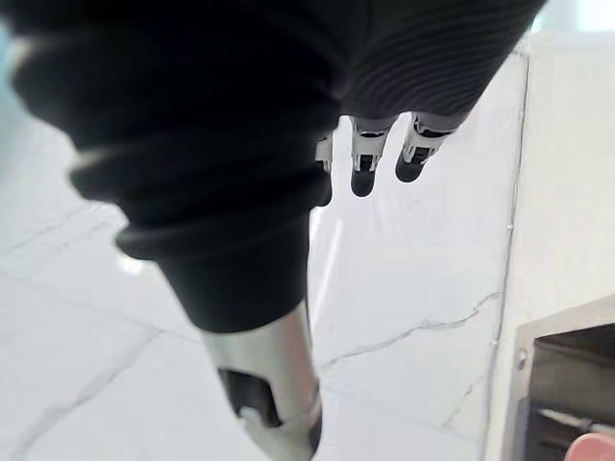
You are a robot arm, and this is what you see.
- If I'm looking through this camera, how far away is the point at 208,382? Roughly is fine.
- 19 inches
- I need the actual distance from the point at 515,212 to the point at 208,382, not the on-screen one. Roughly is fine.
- 23 inches
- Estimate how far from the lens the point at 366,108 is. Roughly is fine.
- 3 inches
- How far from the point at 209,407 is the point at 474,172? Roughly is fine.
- 27 inches
